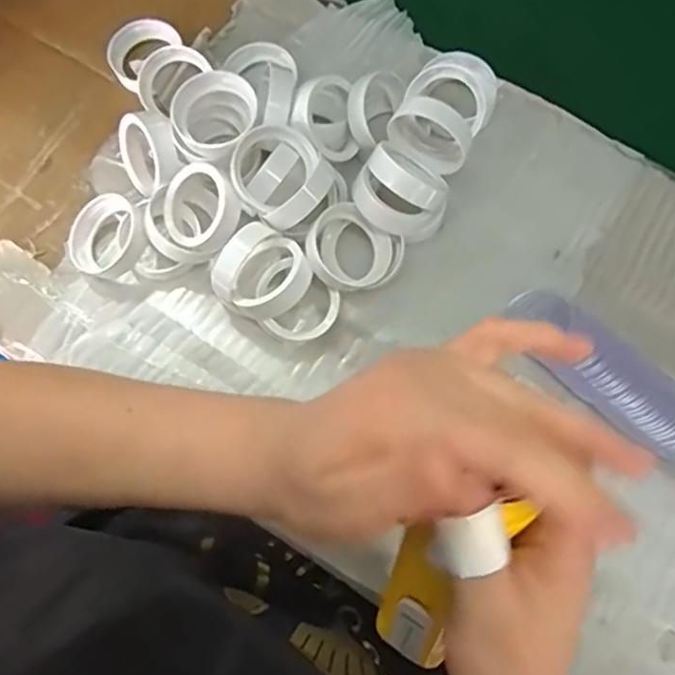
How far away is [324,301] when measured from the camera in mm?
418

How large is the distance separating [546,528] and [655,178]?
295mm

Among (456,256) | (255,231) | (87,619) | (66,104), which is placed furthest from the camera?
(66,104)

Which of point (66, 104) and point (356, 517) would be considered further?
point (66, 104)

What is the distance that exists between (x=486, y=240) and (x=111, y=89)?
294 millimetres

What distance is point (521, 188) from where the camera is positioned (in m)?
0.433

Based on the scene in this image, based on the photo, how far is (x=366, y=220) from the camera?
1.318 ft

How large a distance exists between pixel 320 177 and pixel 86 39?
0.238 metres

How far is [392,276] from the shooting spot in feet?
1.369

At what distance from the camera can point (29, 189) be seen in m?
0.452

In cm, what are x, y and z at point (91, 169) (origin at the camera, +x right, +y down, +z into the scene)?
(-17.3, -11.8, 45.5)

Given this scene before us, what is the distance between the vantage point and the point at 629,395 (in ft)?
1.223

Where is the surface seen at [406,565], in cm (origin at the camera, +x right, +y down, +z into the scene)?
(3.3, 10.8, 30.1)

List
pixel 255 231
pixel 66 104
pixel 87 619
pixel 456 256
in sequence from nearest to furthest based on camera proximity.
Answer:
pixel 87 619
pixel 255 231
pixel 456 256
pixel 66 104

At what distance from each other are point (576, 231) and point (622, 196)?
4.1 cm

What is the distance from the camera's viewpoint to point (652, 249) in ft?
1.352

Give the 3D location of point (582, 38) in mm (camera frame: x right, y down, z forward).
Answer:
(212, -258, 537)

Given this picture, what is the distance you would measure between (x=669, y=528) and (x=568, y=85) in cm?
38.1

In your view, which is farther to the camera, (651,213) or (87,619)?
(651,213)

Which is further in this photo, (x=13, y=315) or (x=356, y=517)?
(x=13, y=315)

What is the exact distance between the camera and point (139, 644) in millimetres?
212

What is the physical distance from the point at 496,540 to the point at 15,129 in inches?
17.34

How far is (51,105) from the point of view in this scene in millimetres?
472
